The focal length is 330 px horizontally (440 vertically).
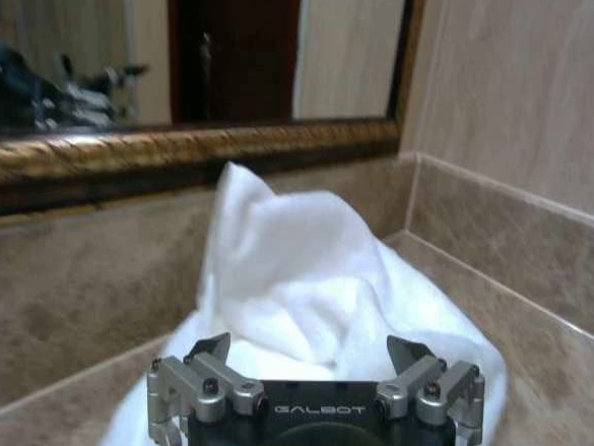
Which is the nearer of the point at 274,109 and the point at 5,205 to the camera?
the point at 5,205

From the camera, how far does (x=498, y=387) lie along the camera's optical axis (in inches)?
12.18

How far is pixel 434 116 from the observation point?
1.948 ft

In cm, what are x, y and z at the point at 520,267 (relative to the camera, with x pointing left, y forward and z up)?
(-34.2, 50.4, -5.2)

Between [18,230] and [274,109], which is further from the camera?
[274,109]

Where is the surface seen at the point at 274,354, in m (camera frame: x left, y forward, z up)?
(0.020, 0.306, -0.092)

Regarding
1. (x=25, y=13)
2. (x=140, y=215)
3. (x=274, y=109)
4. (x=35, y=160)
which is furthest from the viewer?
(x=25, y=13)

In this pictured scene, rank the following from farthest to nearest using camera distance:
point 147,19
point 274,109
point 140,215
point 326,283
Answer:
point 147,19, point 274,109, point 326,283, point 140,215

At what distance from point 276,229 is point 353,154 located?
185 mm

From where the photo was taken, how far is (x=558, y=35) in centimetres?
46.0

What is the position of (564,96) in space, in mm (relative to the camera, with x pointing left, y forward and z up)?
(-372, 463, 132)

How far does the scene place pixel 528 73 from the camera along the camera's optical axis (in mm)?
489

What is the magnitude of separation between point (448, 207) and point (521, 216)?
10.8cm

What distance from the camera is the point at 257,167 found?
1.177 ft

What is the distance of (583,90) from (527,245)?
0.556 ft

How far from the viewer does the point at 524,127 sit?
1.640 feet

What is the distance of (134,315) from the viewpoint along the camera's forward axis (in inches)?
12.01

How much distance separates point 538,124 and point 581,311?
0.677ft

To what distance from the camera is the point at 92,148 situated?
249 millimetres

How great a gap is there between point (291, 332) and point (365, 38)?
497 millimetres

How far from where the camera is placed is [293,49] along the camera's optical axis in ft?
2.580

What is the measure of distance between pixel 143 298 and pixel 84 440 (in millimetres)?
96

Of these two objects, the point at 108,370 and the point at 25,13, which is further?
the point at 25,13
